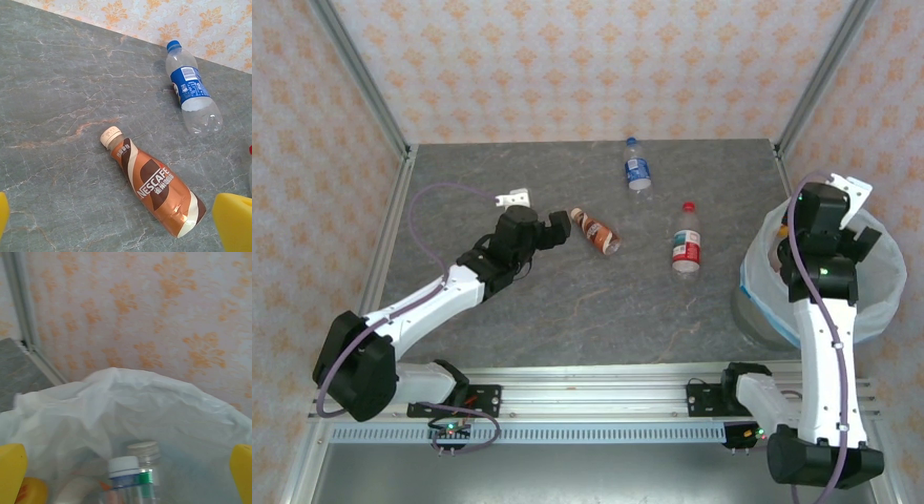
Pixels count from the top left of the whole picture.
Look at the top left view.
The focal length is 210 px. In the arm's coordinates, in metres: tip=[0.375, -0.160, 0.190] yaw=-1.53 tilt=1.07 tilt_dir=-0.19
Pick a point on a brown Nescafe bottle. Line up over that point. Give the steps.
Brown Nescafe bottle: at (155, 183)
Going straight down, the gripper lands at: (50, 236)
Offset right in the picture: about 0.109 m
Offset up in the picture: about 0.059 m
Picture right, in the arm's axes = (cos(yaw), sin(yaw)) = (cos(-1.53), sin(-1.53)) = (0.041, -0.999)
Picture up, in the arm's axes = (-sin(yaw), cos(yaw)) = (0.999, 0.041)
Move = offset right * picture right + offset up * picture up = 0.109 * (0.041, -0.999) + 0.059 * (0.999, 0.041) = (0.063, -0.106) m
Target = tip + move = (0.375, -0.160) + (0.063, -0.106) = (0.438, -0.266) m
Distance to move = sqrt(0.063^2 + (-0.106)^2) = 0.123 m
Lined up to begin with (within 0.02 m)? 0.123 >= 0.02, so no
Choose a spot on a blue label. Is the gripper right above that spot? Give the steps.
Blue label: at (191, 94)
Going straight down, the gripper lands at: (50, 236)
Offset right in the picture: about 0.214 m
Offset up in the picture: about 0.237 m
Picture right, in the arm's axes = (cos(yaw), sin(yaw)) = (cos(-1.53), sin(-1.53)) = (0.041, -0.999)
Picture up, in the arm's axes = (-sin(yaw), cos(yaw)) = (0.999, 0.041)
Move = offset right * picture right + offset up * picture up = 0.214 * (0.041, -0.999) + 0.237 * (0.999, 0.041) = (0.246, -0.204) m
Target = tip + move = (0.375, -0.160) + (0.246, -0.204) = (0.621, -0.364) m
Distance to move = sqrt(0.246^2 + (-0.204)^2) = 0.320 m
Lined up (within 0.02 m)? 0.320 >= 0.02, so no
